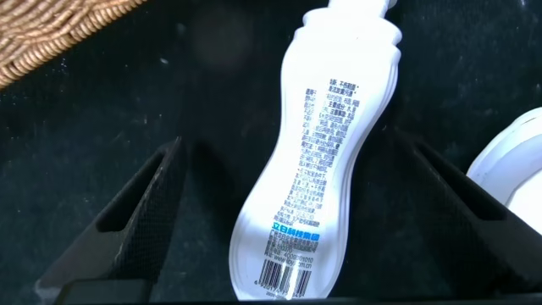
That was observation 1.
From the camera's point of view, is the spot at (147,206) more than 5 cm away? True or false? True.
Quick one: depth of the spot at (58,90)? Maybe 13.3 cm.
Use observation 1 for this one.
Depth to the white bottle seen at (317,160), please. The white bottle seen at (317,160) sits about 9.7 cm away.
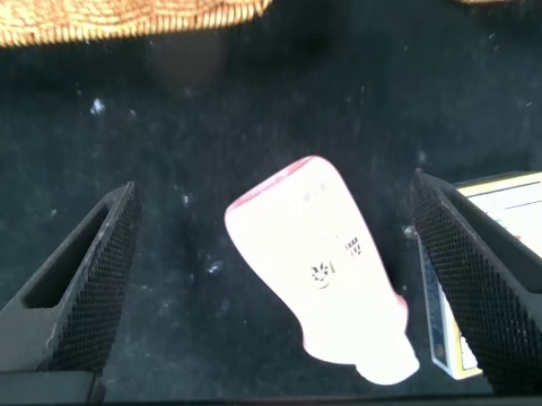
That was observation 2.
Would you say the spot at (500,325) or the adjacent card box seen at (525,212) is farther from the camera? It would be the adjacent card box seen at (525,212).
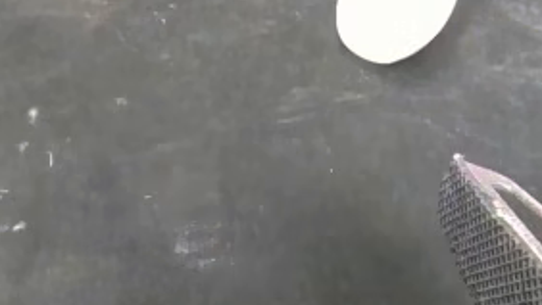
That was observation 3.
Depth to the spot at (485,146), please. Its depth is about 29.2 cm.
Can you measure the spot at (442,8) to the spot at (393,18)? ~2.2 cm
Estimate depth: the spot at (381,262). That's 24.8 cm.
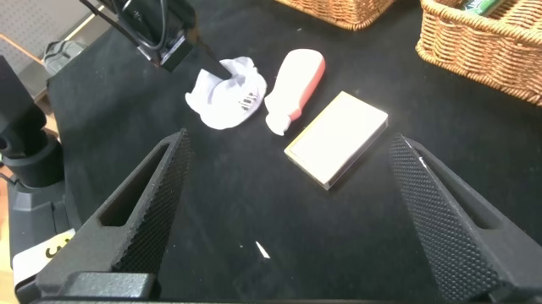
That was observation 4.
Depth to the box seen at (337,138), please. Maybe 28.2 cm.
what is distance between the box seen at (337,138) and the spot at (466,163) approx 11.4 cm
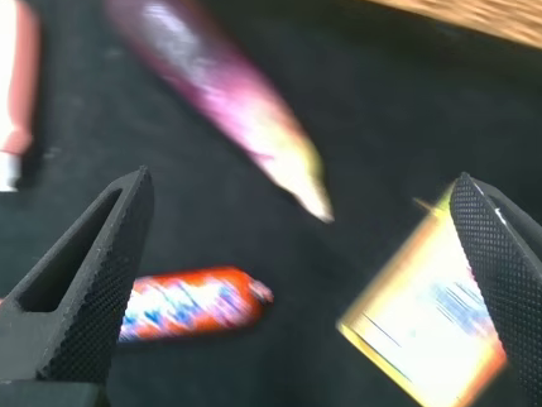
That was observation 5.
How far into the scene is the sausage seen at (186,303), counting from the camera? 19.9 cm or so.
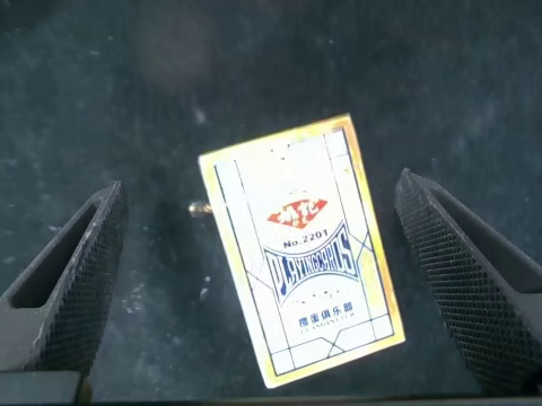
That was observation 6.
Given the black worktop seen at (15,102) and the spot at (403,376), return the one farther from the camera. My answer is the spot at (403,376).
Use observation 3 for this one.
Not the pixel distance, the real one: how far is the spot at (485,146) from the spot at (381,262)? They're about 8.0 cm apart.
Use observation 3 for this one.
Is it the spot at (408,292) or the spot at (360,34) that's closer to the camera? The spot at (408,292) is closest.
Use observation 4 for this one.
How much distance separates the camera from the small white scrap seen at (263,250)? Depth: 27.5 cm.
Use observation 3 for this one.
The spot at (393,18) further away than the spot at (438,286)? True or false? True.
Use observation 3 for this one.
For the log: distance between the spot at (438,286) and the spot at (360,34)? Approximately 13.1 cm.
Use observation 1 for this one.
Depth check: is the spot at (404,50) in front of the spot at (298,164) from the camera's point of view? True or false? False.
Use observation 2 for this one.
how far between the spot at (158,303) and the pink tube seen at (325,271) The distance is about 7.8 cm.
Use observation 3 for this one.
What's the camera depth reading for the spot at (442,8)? I'd say 31.3 cm.
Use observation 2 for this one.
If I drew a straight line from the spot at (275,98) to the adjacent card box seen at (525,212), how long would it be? Roughly 13.5 cm.
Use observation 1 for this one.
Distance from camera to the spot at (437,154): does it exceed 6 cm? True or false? True.
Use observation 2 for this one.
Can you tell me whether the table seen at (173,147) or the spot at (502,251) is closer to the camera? the spot at (502,251)
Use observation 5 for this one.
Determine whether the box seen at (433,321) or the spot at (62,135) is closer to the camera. Looks like the box seen at (433,321).
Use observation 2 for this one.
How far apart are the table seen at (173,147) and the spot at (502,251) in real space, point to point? Just about 12.8 cm.
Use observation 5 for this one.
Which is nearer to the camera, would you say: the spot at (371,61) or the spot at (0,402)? I'd say the spot at (0,402).
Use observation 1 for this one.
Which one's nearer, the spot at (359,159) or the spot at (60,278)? the spot at (60,278)
